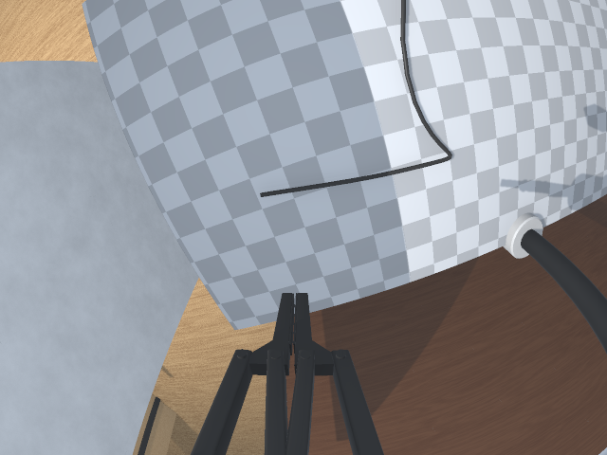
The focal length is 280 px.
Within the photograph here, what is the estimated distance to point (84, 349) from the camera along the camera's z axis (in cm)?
30.3

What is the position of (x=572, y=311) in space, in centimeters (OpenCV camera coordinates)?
(68.1, 21.3, 44.0)

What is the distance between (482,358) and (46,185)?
35.96 inches

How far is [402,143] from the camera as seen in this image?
0.34m

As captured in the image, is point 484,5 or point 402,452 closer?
point 484,5

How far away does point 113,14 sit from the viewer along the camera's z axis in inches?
9.33

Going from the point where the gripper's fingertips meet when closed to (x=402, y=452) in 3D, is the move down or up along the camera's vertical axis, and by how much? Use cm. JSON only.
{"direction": "down", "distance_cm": 38.9}

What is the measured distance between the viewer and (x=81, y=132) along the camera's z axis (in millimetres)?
403

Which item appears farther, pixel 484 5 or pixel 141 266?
pixel 141 266

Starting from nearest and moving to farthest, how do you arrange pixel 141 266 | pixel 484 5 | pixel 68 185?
1. pixel 484 5
2. pixel 68 185
3. pixel 141 266

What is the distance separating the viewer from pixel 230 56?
0.940ft

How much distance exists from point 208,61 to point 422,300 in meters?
0.74

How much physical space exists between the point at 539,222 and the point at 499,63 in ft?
0.97

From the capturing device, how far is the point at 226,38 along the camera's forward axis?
275 millimetres

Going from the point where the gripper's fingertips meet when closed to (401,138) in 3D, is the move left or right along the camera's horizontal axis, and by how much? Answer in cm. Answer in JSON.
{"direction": "right", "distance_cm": 13.6}

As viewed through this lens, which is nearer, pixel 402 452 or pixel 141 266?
pixel 402 452

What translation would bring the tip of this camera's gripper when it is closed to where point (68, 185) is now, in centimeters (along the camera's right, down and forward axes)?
(-40.8, -11.5, 20.7)

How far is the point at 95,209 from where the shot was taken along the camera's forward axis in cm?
41.8

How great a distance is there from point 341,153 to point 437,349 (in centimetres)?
51.4

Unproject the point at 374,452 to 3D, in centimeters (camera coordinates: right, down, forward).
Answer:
(2.4, 7.6, 6.9)

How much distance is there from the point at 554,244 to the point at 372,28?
34.55 inches

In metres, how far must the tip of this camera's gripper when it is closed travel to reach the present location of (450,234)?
0.36

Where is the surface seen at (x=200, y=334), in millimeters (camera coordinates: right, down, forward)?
(-575, 596, 1394)

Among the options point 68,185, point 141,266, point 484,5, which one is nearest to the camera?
point 484,5

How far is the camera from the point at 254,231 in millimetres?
396

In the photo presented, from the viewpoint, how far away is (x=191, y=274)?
0.70 meters

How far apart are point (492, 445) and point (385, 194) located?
513 mm
